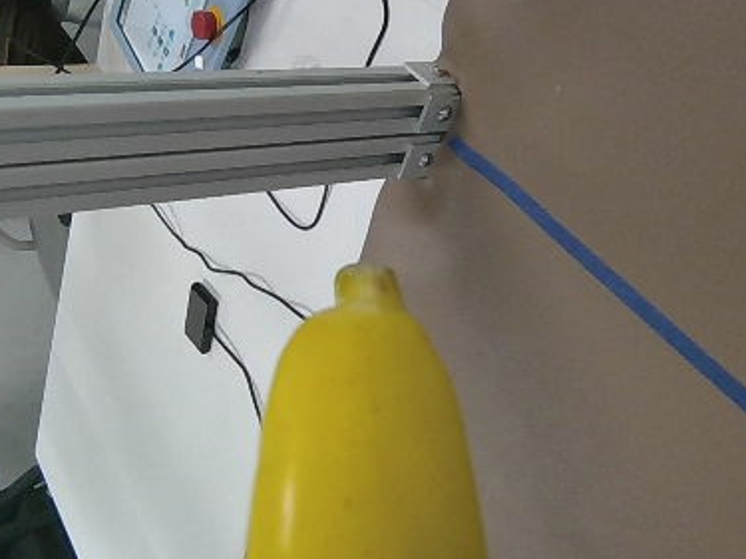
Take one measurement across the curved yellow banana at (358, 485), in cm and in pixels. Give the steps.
True span ~ 3.3 cm
Opposite edges: (257, 485), (472, 485)
Apparent span = 472 - 257 = 215 px
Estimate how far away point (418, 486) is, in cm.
13.4
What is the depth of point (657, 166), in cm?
44.4
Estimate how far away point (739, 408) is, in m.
0.424
